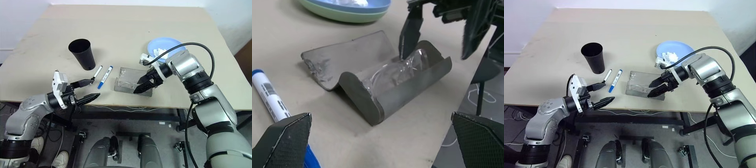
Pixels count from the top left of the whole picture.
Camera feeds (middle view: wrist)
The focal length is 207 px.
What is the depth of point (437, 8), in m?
0.211
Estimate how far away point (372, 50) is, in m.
0.231
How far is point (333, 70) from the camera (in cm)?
19.8
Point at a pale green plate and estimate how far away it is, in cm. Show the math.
Pixel: (333, 14)
Opposite edges: (302, 4), (378, 19)
Span in pixels = sqrt((378 - 302)^2 + (19 - 4)^2) = 77 px
Actual span ≈ 12.1 cm
Distance from the camera = focal length * actual span / span in pixels = 207 * 12.1 / 77 = 32.5 cm
